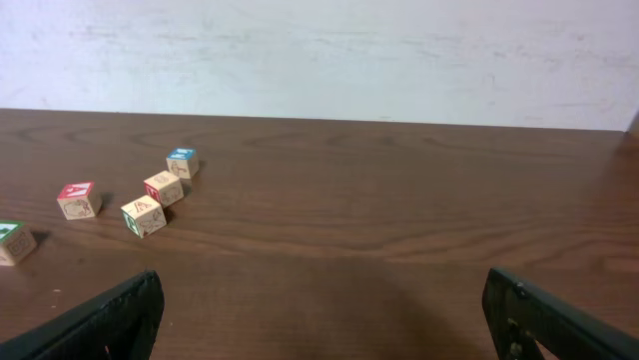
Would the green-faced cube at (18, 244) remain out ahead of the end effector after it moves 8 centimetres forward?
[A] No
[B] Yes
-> [B] Yes
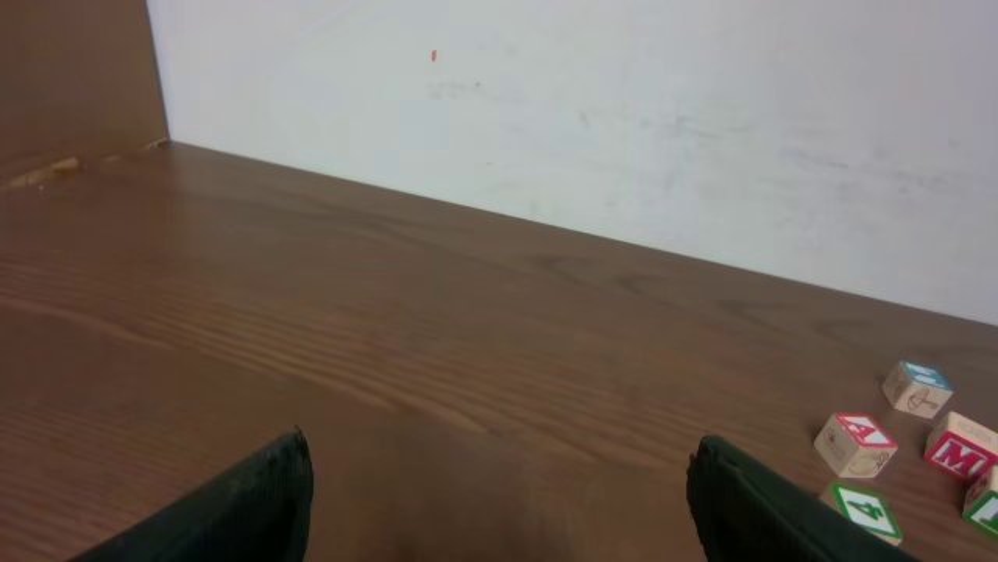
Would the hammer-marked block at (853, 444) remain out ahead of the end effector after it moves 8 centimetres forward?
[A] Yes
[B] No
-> [A] Yes
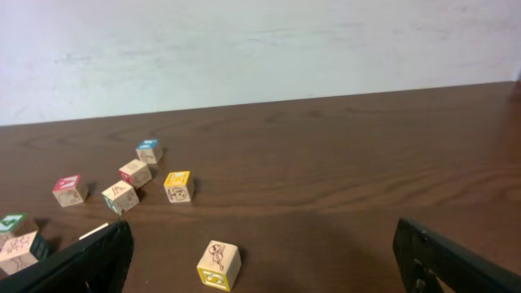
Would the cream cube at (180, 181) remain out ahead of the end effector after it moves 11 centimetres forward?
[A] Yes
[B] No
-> [A] Yes
